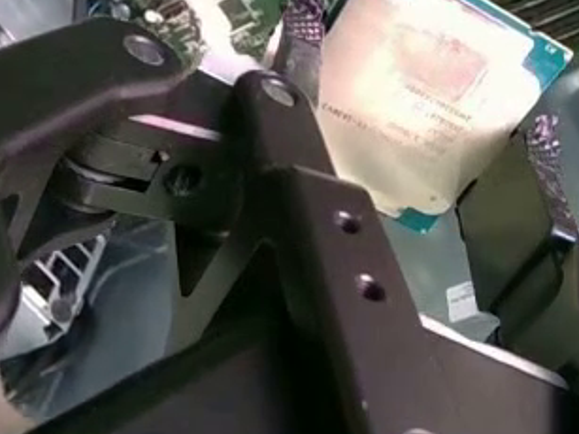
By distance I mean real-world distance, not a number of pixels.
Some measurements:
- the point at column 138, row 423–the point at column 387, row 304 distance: 2.8 centimeters
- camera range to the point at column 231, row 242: 9.7 centimeters
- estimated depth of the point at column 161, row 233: 39.7 centimeters
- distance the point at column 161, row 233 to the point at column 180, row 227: 29.0 centimeters
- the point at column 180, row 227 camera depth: 11.2 centimeters
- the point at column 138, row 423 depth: 6.3 centimeters
